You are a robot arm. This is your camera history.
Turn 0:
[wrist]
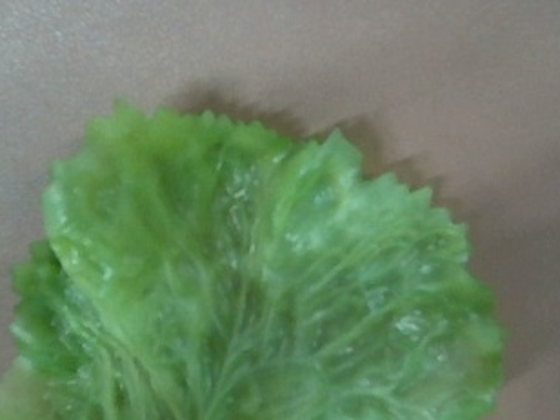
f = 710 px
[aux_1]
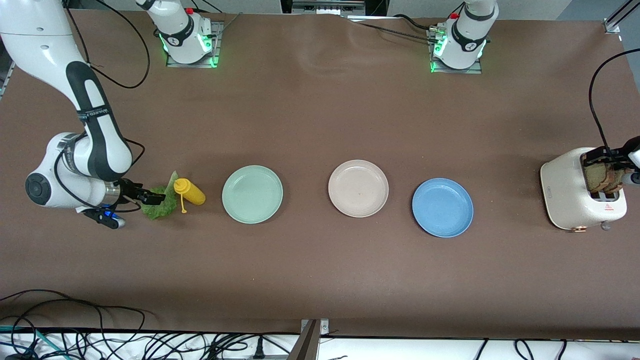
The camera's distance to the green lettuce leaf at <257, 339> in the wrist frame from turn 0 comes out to 16 cm.
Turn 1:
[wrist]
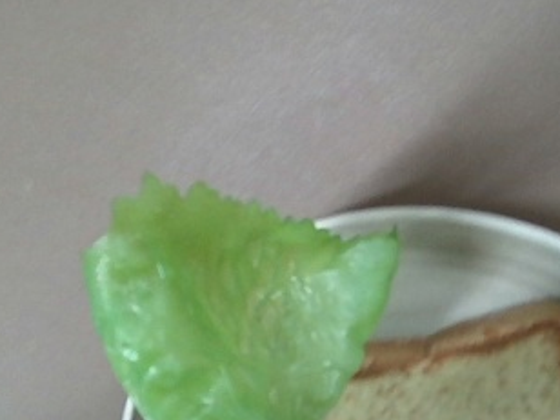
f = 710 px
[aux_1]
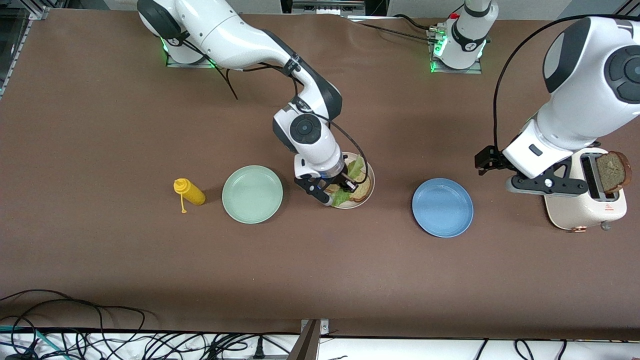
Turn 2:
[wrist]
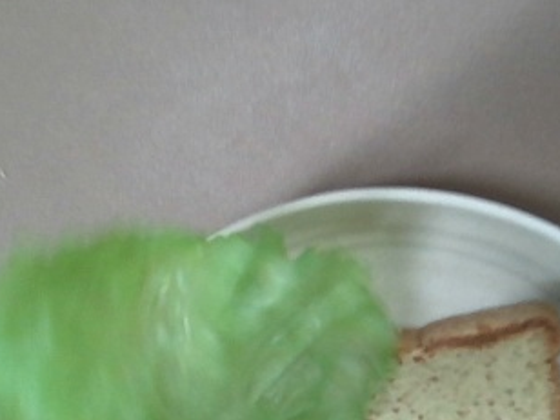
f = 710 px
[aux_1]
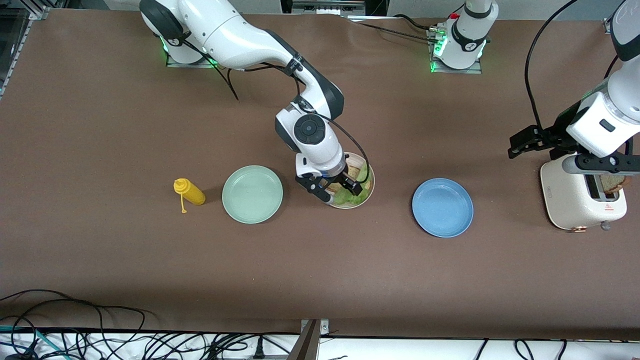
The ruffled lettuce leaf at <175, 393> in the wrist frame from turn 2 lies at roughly 16 cm from the camera.
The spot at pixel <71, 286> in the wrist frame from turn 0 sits 17 cm from the camera.
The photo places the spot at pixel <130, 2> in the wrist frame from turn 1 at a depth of 23 cm.
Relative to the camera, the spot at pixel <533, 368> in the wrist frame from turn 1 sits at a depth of 18 cm.
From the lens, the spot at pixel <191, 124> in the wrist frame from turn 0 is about 15 cm away.
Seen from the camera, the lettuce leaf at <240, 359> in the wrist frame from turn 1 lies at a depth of 13 cm.
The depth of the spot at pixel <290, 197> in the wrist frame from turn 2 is 22 cm.
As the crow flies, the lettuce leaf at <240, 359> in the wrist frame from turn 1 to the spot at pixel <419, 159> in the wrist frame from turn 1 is 10 cm.
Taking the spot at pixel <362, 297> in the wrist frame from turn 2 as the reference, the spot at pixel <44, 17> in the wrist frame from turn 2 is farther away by 5 cm.
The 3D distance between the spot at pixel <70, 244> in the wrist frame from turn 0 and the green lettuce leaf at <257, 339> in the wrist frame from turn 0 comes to 5 cm.
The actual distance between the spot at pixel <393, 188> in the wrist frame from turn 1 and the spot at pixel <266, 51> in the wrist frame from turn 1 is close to 6 cm.
